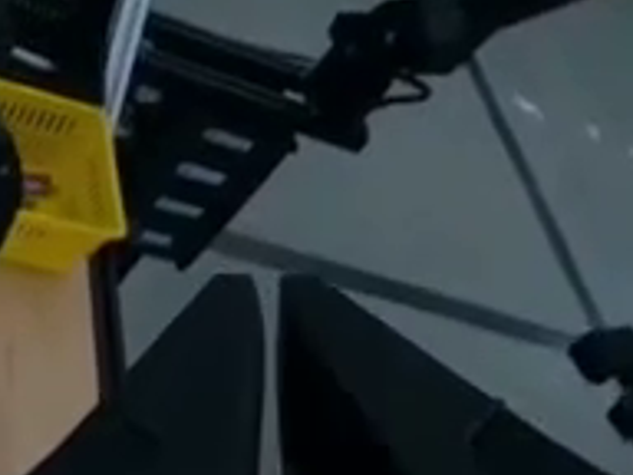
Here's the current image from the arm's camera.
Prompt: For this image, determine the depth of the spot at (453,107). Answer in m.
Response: 3.114 m.

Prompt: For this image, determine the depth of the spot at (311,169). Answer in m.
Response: 2.495 m.

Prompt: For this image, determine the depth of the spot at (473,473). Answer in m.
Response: 0.069 m.

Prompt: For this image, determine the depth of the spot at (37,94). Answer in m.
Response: 0.685 m.

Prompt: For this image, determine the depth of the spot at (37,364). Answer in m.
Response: 0.617 m.

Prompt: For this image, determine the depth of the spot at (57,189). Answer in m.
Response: 0.704 m.

